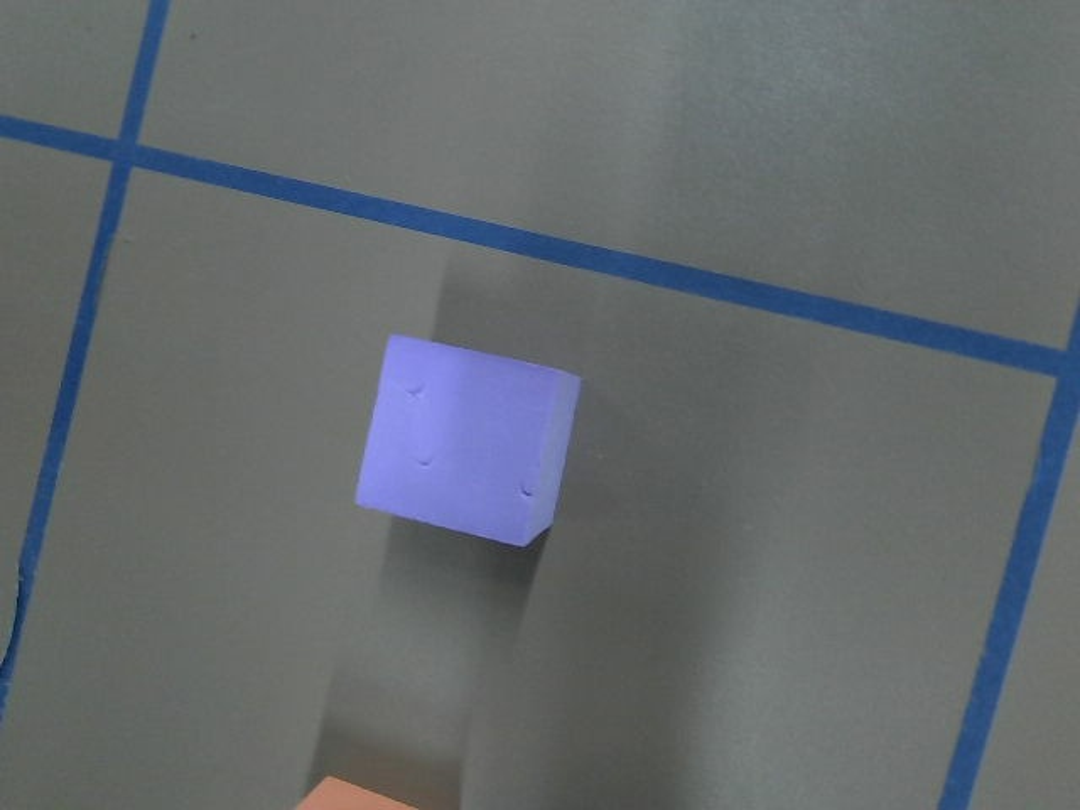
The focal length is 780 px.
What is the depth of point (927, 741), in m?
0.292
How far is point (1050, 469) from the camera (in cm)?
28.6
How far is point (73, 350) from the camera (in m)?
0.355
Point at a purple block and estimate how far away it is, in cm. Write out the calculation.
Location: (469, 426)
Edges: (449, 527), (486, 355)
Size in the image = sqrt((486 - 449)^2 + (527 - 355)^2) = 176 px
Real size: about 5.9 cm
Distance from the camera = focal length * real size / size in the image = 780 * 5.9 / 176 = 26.1 cm
